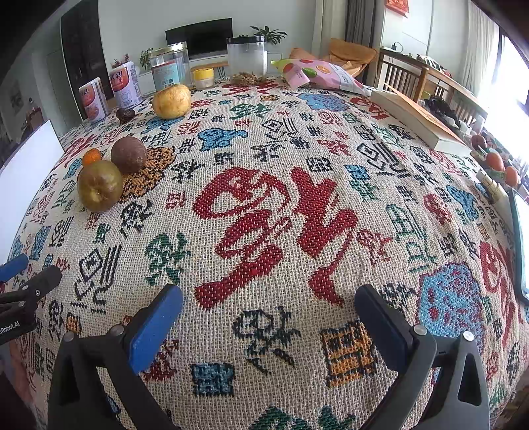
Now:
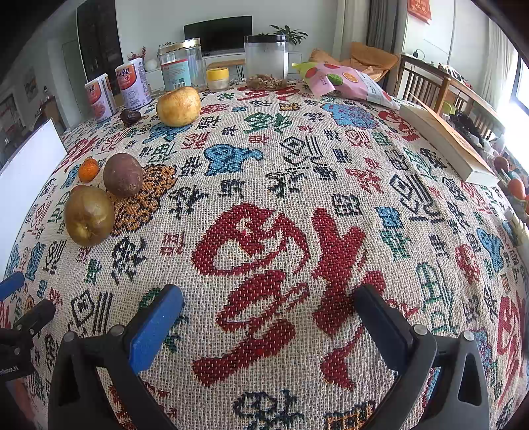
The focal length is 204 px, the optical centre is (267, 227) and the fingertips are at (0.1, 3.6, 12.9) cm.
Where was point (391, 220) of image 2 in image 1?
[359, 174]
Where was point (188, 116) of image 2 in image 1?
[181, 108]
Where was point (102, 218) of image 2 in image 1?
[114, 183]
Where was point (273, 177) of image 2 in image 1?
[257, 148]
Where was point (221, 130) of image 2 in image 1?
[210, 118]
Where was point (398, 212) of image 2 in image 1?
[365, 169]
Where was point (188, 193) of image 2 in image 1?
[188, 165]
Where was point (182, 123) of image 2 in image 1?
[176, 115]
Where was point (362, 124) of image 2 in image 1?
[334, 107]
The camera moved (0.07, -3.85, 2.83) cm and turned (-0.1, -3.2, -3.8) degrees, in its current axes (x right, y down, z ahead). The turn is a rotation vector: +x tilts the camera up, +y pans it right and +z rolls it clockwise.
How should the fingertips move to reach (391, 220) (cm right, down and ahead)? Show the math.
Match in image 1: (359, 174)
Lens distortion: too large to triangulate
Estimated depth: about 14.1 cm
Right of the camera: about 9.9 cm
Down from the camera: about -0.6 cm
Offset = (right, down, depth) - fingertips = (9.9, -0.6, 14.1) - (0.1, 3.6, 12.9) = (9.8, -4.2, 1.2) cm
Between the fingers? no
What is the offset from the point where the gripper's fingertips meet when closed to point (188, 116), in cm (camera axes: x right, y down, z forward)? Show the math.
Match in image 1: (181, 108)
Lens distortion: too large to triangulate
Estimated depth: about 22.4 cm
Right of the camera: about -10.3 cm
Down from the camera: about -14.5 cm
Offset = (right, down, depth) - fingertips = (-10.3, -14.5, 22.4) - (0.1, 3.6, 12.9) = (-10.4, -18.1, 9.5) cm
Between the fingers? no
